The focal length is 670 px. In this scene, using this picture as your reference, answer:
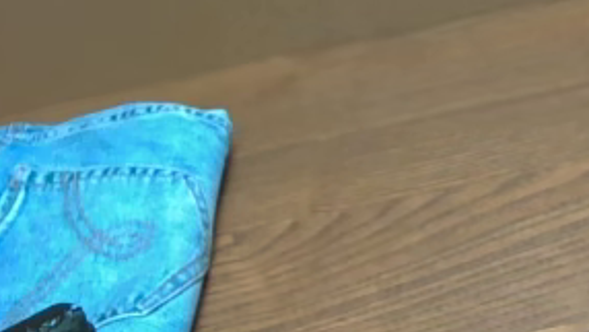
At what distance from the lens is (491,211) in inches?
14.57

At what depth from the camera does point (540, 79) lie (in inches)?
18.57

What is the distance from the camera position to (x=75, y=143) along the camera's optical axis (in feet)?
1.506

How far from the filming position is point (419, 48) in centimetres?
56.6

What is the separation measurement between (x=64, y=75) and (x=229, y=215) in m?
0.285

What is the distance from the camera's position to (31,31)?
0.618m

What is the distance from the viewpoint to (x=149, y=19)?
0.606 m

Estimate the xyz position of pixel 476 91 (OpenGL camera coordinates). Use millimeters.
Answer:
(135, 55, -482)

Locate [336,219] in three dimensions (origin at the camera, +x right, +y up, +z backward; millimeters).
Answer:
(26, -31, -403)

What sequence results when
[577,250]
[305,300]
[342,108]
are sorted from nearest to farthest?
1. [577,250]
2. [305,300]
3. [342,108]

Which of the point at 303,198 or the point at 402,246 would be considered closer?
the point at 402,246

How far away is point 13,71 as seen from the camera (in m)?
0.640

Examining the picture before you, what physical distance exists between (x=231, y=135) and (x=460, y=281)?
0.211 m

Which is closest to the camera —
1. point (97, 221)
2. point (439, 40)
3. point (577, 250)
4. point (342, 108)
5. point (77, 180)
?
point (577, 250)

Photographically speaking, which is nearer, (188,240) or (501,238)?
(501,238)

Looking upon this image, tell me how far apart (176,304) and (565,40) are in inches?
14.18

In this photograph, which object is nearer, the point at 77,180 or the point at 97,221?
the point at 97,221

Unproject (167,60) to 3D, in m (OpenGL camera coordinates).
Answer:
(-0.111, 0.096, -0.628)

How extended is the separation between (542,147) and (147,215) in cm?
23.9

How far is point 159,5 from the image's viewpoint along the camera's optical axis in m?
0.598

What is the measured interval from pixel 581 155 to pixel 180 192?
24.0cm

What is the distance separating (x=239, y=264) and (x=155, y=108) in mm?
138

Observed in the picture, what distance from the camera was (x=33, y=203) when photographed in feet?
1.378
